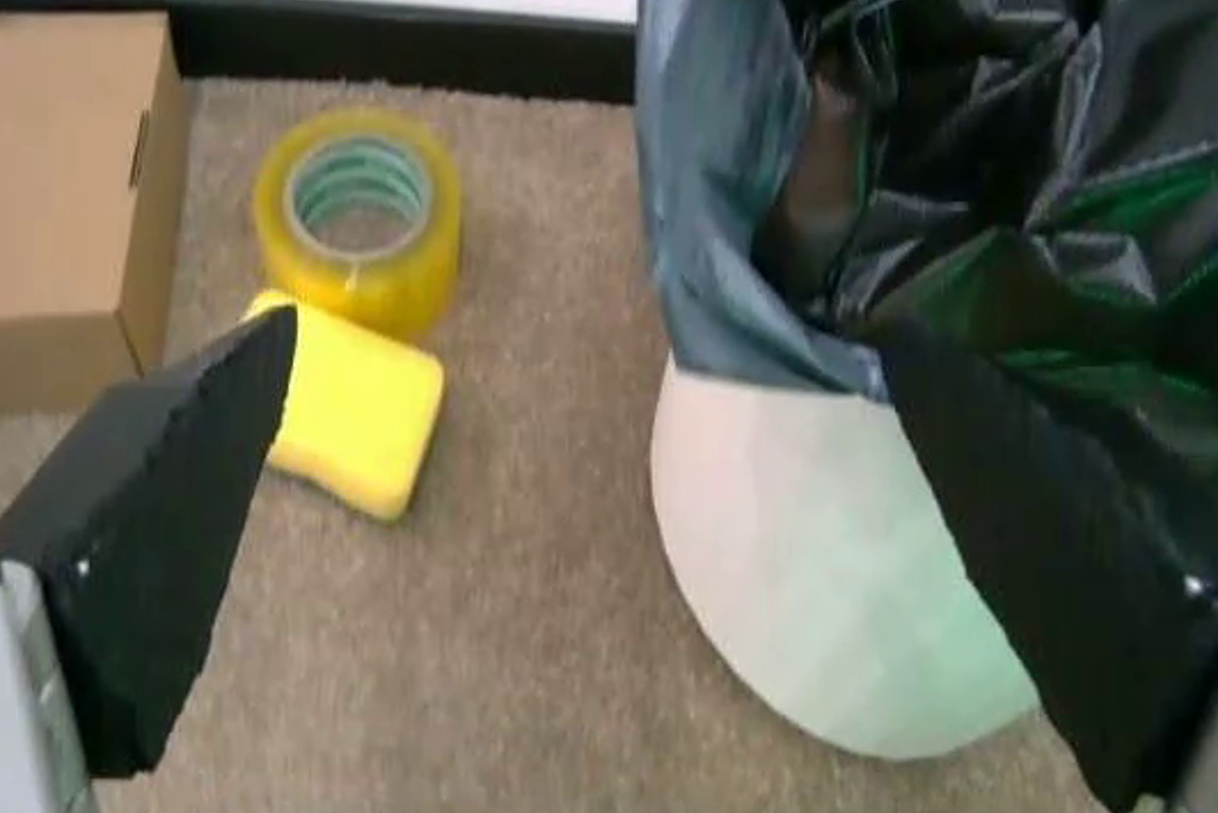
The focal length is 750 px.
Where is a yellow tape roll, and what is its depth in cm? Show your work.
Pixel: (353, 156)
Endpoints: (258, 180), (458, 246)
Span in pixels = √((458 − 258)² + (246 − 180)²) = 211 px
Real span ≈ 12.4 cm
Depth = focal length × real span / span in pixels = 750 × 12.4 / 211 = 44.1 cm
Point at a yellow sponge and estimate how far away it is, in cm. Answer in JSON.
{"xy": [362, 399], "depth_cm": 39.5}
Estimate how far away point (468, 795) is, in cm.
33.3
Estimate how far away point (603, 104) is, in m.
0.575
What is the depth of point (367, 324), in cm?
42.4
